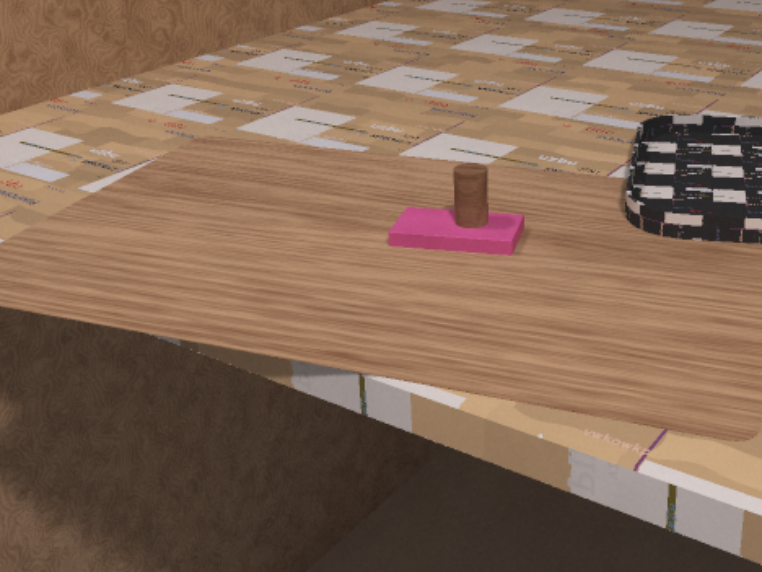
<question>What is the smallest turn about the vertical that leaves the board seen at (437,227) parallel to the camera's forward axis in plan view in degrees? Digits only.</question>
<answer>71</answer>
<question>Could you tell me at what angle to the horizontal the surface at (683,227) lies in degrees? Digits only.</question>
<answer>90</answer>
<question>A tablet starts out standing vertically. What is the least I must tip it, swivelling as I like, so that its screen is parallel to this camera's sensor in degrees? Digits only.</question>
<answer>26</answer>
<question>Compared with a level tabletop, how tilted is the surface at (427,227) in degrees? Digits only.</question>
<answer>2</answer>
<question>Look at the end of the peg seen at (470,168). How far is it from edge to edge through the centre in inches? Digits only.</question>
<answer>1</answer>
